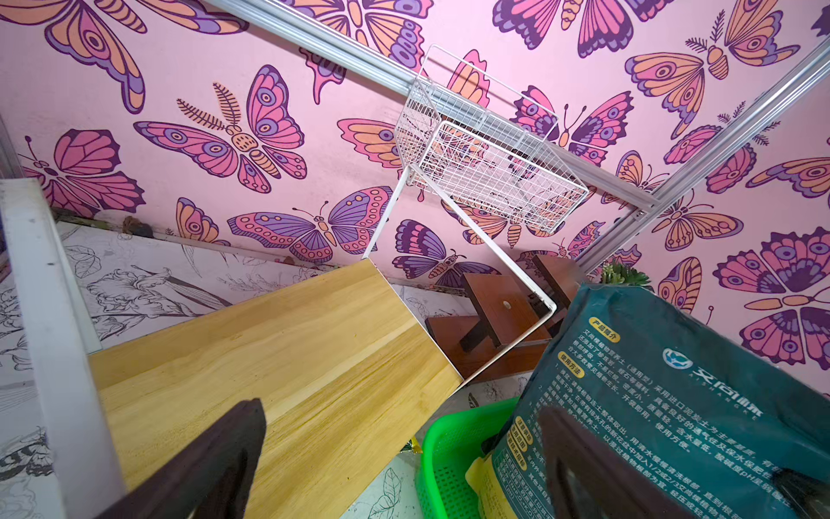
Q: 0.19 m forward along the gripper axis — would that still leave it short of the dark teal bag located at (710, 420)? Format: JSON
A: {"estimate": false}
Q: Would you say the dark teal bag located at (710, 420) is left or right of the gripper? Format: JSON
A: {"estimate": "right"}
